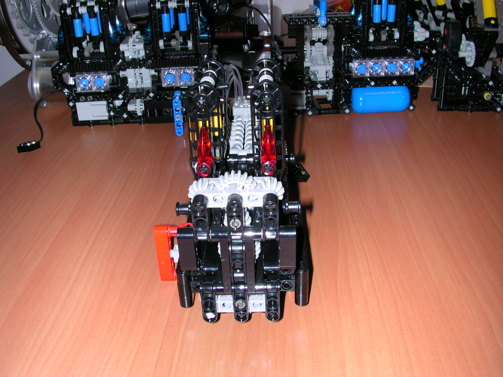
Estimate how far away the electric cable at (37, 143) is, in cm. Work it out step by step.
Edges: (52, 90), (26, 152)
Actual size ≈ 6.9 cm
Apparent size = √((52 - 26)² + (152 - 90)²) = 67 px
Focal length ≈ 540 px
Distance = focal length · actual size / apparent size = 540 · 6.9 / 67 = 55.6 cm
